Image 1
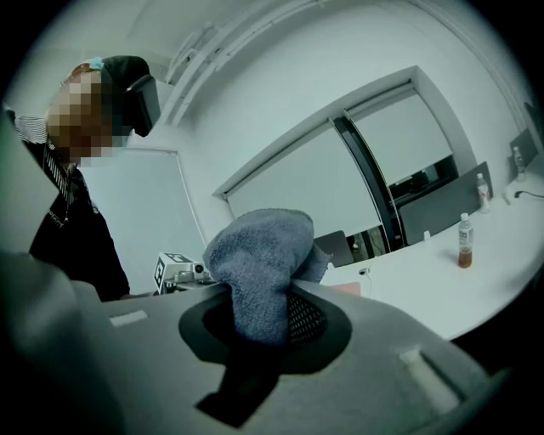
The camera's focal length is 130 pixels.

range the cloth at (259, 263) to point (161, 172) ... 136.6 centimetres
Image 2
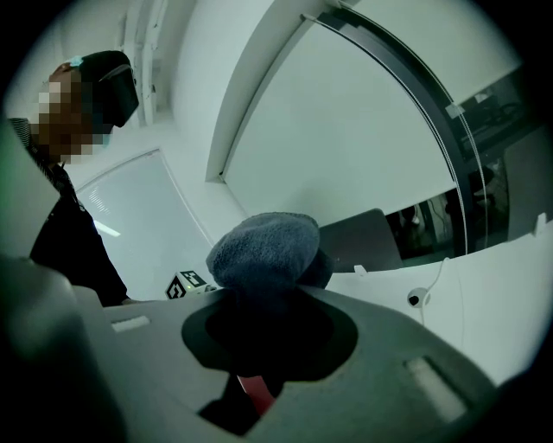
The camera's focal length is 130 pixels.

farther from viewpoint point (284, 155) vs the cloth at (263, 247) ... point (284, 155)
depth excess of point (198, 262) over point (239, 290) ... 81.0 centimetres
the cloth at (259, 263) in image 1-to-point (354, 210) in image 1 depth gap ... 71.2 centimetres
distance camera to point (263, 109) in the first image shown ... 83.4 centimetres
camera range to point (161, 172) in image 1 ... 92.6 centimetres
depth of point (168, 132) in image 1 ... 105.0 centimetres
